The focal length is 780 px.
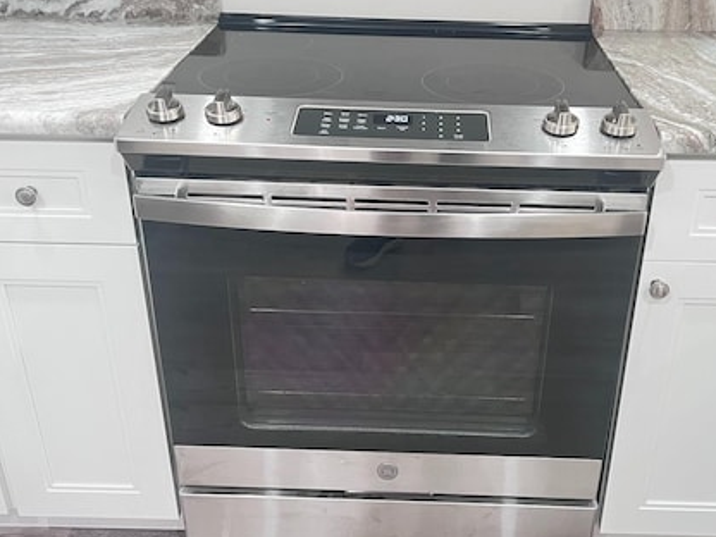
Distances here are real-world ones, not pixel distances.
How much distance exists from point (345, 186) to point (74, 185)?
0.42m

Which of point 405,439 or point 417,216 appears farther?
point 405,439

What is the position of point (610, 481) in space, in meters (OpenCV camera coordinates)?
(0.46, 0.39, 1.41)

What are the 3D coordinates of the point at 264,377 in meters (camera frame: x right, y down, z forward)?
(-0.15, 0.18, 1.32)

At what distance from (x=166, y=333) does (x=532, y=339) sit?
59 cm

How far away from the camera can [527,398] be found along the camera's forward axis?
51.0 inches

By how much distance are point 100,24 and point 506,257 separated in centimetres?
101

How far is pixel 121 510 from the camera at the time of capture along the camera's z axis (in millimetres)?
1538

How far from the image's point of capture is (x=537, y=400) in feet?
4.22

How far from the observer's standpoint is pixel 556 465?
1342mm

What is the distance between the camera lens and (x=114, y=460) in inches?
58.0

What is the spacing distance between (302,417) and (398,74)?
615mm

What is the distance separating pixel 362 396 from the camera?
4.34ft

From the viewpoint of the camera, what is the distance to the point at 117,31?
1.58 m

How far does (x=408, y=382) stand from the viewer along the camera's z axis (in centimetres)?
130

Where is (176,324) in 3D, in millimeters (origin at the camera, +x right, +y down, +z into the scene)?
(-287, 88, 1267)

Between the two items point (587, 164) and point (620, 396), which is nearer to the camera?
point (587, 164)

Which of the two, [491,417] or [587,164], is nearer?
[587,164]

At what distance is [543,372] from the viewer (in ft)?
4.11

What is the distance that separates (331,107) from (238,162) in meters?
0.17

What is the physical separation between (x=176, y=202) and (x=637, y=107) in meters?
0.71
